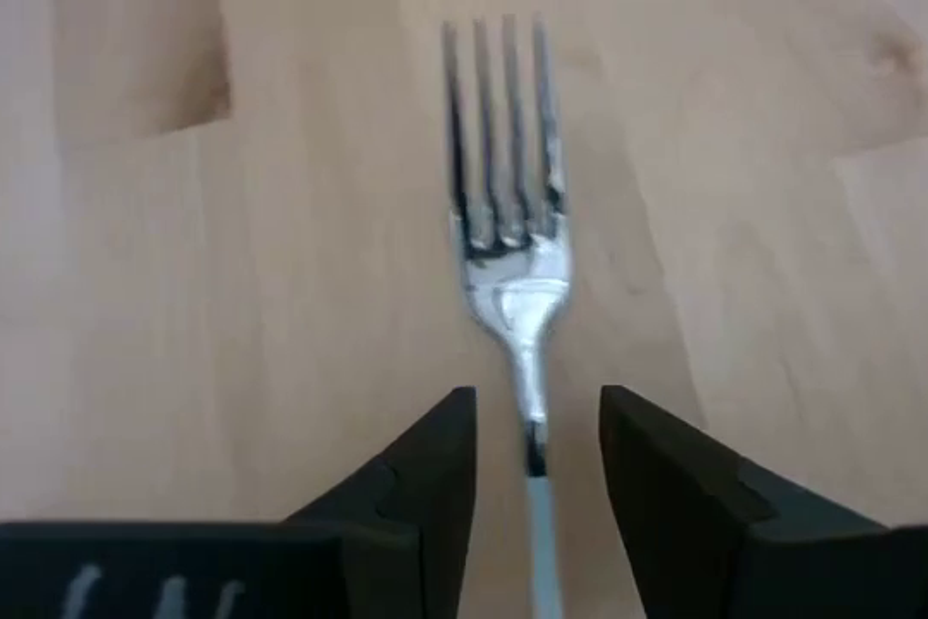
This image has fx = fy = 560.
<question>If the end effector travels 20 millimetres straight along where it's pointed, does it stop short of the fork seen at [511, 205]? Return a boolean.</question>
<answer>True</answer>
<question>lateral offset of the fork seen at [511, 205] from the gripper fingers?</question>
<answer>5 millimetres to the left</answer>
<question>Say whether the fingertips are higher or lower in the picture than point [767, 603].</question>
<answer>Higher</answer>
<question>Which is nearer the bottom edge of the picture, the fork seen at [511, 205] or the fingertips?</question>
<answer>The fingertips</answer>
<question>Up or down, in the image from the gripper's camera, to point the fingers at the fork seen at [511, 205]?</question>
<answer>Up</answer>
